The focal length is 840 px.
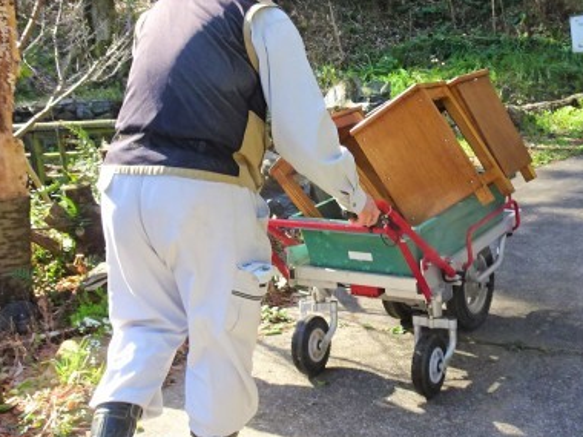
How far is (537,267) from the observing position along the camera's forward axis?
17.4 feet

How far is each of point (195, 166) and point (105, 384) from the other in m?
0.78

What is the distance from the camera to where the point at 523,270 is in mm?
5272

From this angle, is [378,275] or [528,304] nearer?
[378,275]

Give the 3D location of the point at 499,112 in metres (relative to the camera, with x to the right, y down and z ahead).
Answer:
(1.08, -0.55, 4.28)

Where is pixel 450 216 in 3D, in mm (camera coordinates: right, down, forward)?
(728, -7, 3833)

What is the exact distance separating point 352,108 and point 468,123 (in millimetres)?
584

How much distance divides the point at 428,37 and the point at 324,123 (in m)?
12.2

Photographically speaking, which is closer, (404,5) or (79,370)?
(79,370)

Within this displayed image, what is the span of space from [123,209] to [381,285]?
1351 millimetres

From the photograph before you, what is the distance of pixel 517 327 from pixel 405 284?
1.09 m

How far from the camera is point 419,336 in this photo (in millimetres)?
3752

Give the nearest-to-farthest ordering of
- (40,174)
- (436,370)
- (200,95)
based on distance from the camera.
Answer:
(200,95) → (436,370) → (40,174)

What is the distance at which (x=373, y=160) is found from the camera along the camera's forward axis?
3.53 metres

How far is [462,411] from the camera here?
12.1 ft

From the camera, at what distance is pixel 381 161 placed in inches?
140

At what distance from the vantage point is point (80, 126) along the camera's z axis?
23.4 ft

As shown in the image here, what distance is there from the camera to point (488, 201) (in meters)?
4.10

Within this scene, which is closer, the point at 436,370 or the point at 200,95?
the point at 200,95

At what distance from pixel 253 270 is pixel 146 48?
0.86 metres

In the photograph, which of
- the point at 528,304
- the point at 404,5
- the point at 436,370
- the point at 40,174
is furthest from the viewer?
the point at 404,5

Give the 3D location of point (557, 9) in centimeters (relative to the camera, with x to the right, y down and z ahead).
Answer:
(457, -357, 1389)

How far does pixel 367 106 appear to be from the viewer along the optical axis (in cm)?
625
